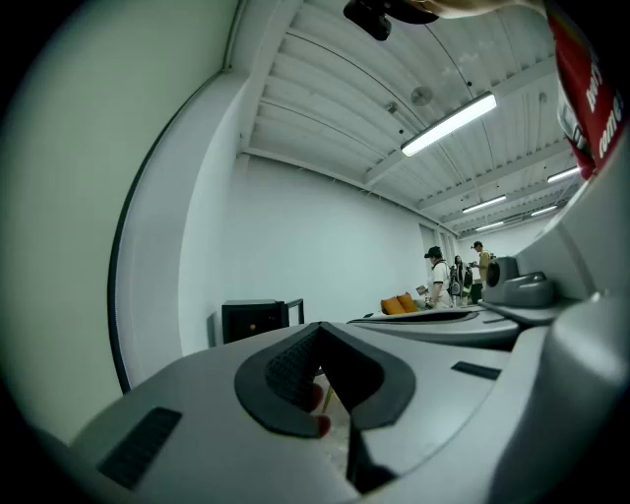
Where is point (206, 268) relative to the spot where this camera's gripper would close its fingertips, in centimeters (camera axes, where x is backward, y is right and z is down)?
(-70.3, -71.0, 6.1)

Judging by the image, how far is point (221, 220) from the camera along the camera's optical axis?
3.965ft

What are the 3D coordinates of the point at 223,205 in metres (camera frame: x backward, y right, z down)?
(-1.220, -0.863, -0.420)

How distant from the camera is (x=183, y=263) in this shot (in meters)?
0.42

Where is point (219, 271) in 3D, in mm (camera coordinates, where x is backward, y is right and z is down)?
(-1203, -890, 191)

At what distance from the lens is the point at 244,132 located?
125.0cm

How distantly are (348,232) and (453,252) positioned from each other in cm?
456.6

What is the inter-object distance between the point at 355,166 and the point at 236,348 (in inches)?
98.83

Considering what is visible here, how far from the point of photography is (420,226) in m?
3.32

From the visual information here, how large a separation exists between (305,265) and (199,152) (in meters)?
1.40

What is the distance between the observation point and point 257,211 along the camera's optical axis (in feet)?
5.03

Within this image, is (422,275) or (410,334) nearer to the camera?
(410,334)

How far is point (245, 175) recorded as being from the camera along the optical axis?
1521 mm

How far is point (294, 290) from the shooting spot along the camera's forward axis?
1.55 meters

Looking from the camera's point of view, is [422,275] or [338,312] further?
[422,275]

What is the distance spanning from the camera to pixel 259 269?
1.43 meters

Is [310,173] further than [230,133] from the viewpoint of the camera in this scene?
Yes

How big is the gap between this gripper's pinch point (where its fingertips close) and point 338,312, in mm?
1800

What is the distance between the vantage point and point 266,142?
157.6cm

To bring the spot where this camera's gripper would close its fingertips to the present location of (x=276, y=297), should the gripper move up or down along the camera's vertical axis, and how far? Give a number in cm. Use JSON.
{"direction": "down", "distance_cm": 43.3}

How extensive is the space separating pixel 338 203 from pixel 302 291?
1326mm

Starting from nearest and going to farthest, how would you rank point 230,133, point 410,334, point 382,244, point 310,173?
point 410,334, point 230,133, point 310,173, point 382,244

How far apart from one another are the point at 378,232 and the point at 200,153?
243.9 centimetres

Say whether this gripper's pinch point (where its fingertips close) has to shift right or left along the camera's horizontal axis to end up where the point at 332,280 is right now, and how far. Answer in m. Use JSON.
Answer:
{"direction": "right", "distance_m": 0.180}

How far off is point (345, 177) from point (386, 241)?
1.27 metres

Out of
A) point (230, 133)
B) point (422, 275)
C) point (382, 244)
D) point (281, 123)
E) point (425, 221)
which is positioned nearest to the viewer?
point (230, 133)

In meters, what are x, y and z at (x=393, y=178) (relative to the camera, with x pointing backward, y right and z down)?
(-2.260, 1.322, -1.242)
